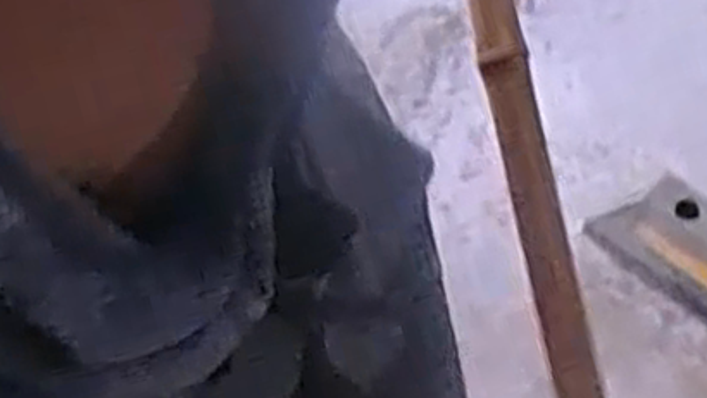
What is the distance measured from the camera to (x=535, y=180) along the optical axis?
1.977ft

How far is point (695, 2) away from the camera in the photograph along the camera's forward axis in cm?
209.8

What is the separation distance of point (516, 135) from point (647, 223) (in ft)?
3.544

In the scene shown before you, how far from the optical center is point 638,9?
2.083 metres

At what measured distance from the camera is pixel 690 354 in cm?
157.5

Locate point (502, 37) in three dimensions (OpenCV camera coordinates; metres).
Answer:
(0.075, -0.082, 0.604)

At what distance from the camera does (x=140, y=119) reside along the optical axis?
335mm

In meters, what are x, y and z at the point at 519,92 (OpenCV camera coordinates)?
(0.083, -0.054, 0.599)

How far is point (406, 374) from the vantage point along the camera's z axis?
712mm

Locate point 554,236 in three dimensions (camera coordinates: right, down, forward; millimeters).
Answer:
(101, 19, 605)

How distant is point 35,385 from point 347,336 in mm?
343

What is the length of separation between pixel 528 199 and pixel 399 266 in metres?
0.095

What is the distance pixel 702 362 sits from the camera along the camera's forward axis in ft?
5.142

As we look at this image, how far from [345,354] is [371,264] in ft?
0.186

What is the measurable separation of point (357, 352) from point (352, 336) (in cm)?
1.6

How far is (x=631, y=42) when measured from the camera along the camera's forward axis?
2.052 metres

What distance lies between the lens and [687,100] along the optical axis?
200.8 centimetres
